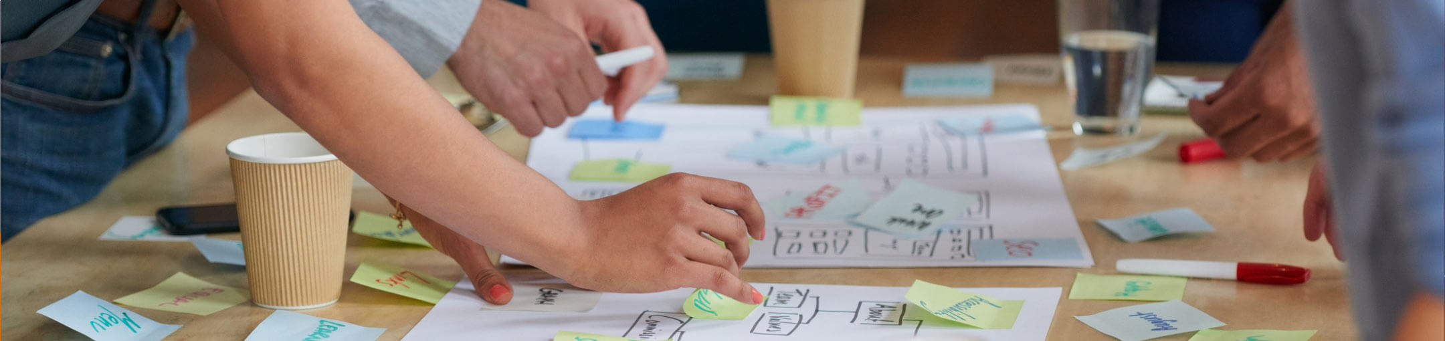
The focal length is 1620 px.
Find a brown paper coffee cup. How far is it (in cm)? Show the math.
Location: (291, 218)
Edges: (279, 133), (304, 308)
Size in pixels = √((304 − 279)² + (308 − 133)²) = 177 px
True size ≈ 10.7 cm
Distance from the camera = focal length × true size / size in pixels = 1620 × 10.7 / 177 = 97.9 cm
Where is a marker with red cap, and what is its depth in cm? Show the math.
Location: (1217, 271)
Edges: (1114, 263), (1308, 276)
Size in pixels = √((1308 − 1114)² + (276 − 263)²) = 194 px
True size ≈ 12.4 cm
Distance from the camera = focal length × true size / size in pixels = 1620 × 12.4 / 194 = 103.5 cm
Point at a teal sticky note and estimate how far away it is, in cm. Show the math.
Location: (915, 208)
Edges: (853, 218), (977, 200)
Size in pixels = √((977 − 853)² + (218 − 200)²) = 125 px
True size ≈ 9.3 cm
Distance from the camera = focal length × true size / size in pixels = 1620 × 9.3 / 125 = 120.5 cm
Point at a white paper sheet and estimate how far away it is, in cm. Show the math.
Location: (864, 160)
Edges: (535, 148), (1068, 204)
Size in pixels = √((1068 − 535)² + (204 − 148)²) = 536 px
True size ≈ 43.8 cm
Distance from the camera = focal length × true size / size in pixels = 1620 × 43.8 / 536 = 132.4 cm
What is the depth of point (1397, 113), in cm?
61.5
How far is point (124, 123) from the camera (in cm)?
133.6
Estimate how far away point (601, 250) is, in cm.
93.9
